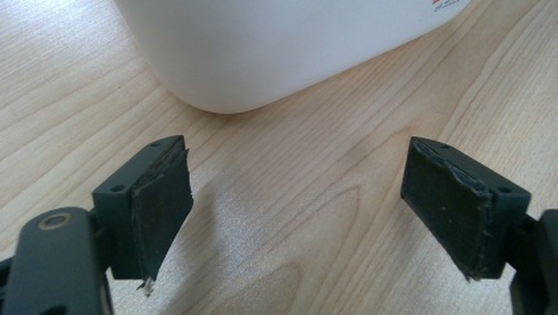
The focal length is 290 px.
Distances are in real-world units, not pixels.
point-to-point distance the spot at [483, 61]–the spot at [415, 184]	0.108 m
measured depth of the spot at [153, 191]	0.074 m
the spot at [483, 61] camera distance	0.154 m
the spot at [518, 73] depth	0.151 m
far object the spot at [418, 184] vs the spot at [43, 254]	The spot at [418, 184]
